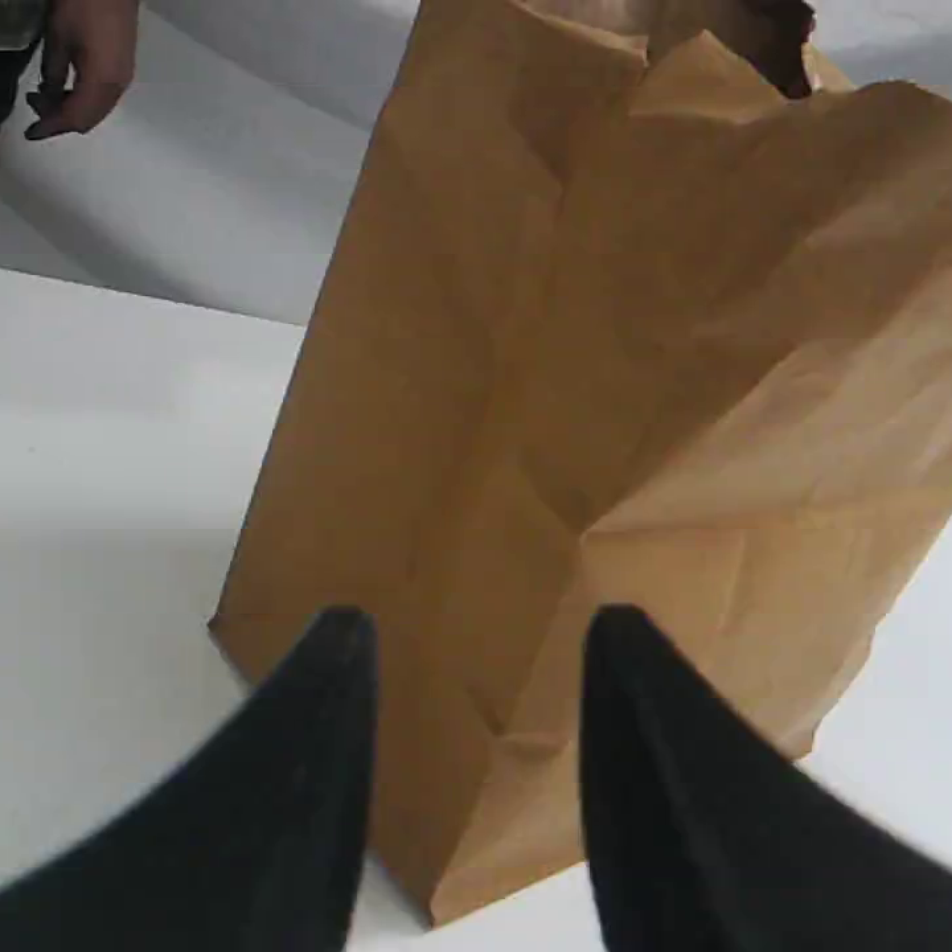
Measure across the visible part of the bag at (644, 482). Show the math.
Physical size ≈ 23.6 cm
Edges: (301, 355), (906, 580)
Apparent size = √((906 − 301)² + (580 − 355)²) = 645 px
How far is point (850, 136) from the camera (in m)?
0.27
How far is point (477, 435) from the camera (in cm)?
34.1
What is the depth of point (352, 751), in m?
0.10
